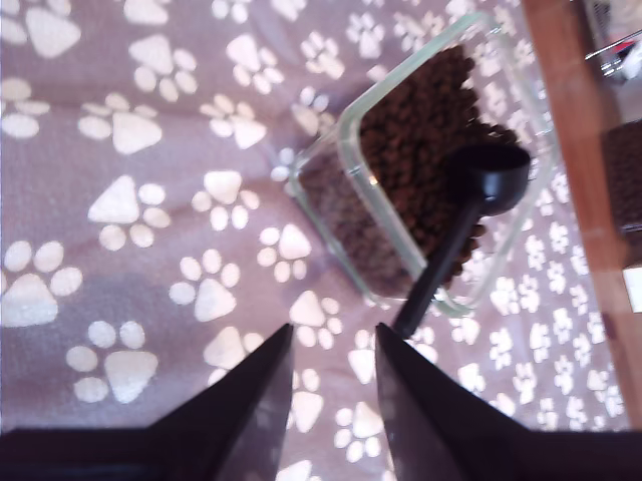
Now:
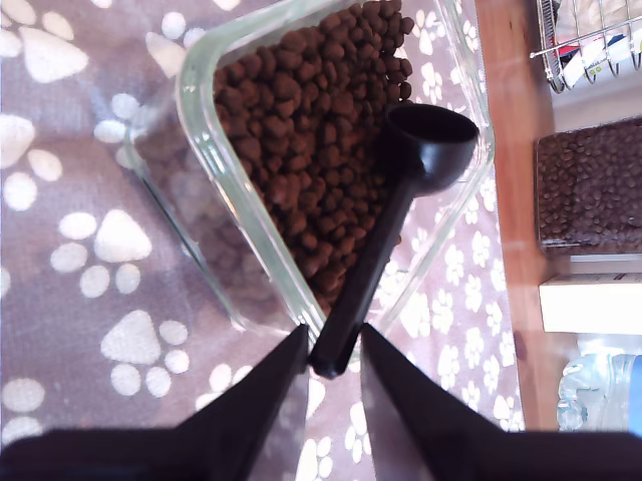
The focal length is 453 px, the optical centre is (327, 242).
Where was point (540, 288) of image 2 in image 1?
[624, 271]
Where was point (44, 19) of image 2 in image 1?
[238, 108]
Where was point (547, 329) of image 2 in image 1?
[635, 309]
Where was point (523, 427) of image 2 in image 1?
[620, 400]
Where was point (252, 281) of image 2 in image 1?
[383, 264]
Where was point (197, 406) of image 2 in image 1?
[348, 358]
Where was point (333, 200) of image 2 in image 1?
[430, 204]
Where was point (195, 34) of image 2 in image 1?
[321, 99]
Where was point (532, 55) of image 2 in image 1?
[587, 57]
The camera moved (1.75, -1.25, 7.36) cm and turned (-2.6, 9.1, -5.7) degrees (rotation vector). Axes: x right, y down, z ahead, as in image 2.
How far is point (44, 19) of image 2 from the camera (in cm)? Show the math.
Match in image 1: (238, 108)
Lens distortion: small
Without the rotation = (238, 108) rotated by (2.6, -9.1, 5.7) degrees = (174, 66)
Shift in x = 174 − 44 = 130 px
Pixels from centre = 174 − 327 = -153 px
Depth = (focal length × move right − pixels from centre × move ahead) / shift = (453 × 1.75 − (-153) × 7.36) / 130 = (792.75 − (-1126.08)) / 130 = 1918.83 / 130 = 14.8 cm
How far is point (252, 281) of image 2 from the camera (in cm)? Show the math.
Match in image 1: (383, 264)
Lens distortion: small
Without the rotation = (383, 264) rotated by (2.6, -9.1, 5.7) degrees = (309, 245)
Shift in x = 309 − 252 = 57 px
Pixels from centre = 309 − 327 = -18 px
Depth = (focal length × move right − pixels from centre × move ahead) / shift = (453 × 1.75 − (-18) × 7.36) / 57 = (792.75 − (-132.48)) / 57 = 925.23 / 57 = 16.2 cm
